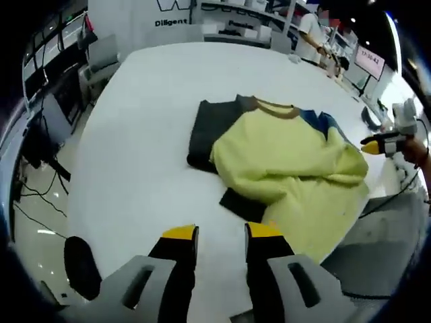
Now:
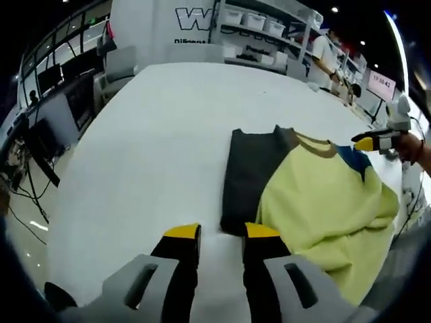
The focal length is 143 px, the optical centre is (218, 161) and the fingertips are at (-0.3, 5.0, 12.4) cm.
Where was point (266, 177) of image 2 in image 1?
[221, 131]
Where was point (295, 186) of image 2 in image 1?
[245, 137]
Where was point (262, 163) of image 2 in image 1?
[221, 123]
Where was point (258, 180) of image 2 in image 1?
[214, 132]
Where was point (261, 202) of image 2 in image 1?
[215, 147]
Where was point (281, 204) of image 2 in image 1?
[230, 149]
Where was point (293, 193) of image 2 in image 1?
[242, 142]
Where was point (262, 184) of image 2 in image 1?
[217, 135]
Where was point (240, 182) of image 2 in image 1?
[198, 133]
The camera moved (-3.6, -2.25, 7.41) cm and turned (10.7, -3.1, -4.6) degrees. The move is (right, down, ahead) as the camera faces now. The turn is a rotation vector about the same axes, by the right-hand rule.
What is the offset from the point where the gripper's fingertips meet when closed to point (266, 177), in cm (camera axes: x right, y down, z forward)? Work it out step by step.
Same point in image 1: (221, 131)
Lens distortion: small
Corrected for the turn = (221, 131) rotated by (-10.7, 3.1, 4.6) degrees = (230, 159)
Parallax in x = 230 - 266 = -36 px
Pixels from centre = 230 - 218 = 12 px
Depth = (focal length × move right - pixels from centre × move ahead) / parallax = (143 × (-3.6) - 12 × 7.41) / (-36) = (-514.8 - 88.92) / (-36) = -603.72 / (-36) = 16.8 cm
Right of the camera ≈ 5.8 cm
Down from the camera ≈ 2.0 cm
Offset = (right, down, depth) - fingertips = (5.8, 2.0, 16.8) - (-0.3, 5.0, 12.4) = (6.1, -3.0, 4.4) cm
Would closing now pinch that exact spot? no
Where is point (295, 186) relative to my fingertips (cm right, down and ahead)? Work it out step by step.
Same point in image 1: (245, 137)
Lens distortion: too large to triangulate
Estimated depth ≈ 16.3 cm
Right of the camera ≈ 9.8 cm
Down from the camera ≈ 3.2 cm
Offset = (right, down, depth) - fingertips = (9.8, 3.2, 16.3) - (-0.3, 5.0, 12.4) = (10.1, -1.8, 3.9) cm
Would closing now pinch that exact spot? no
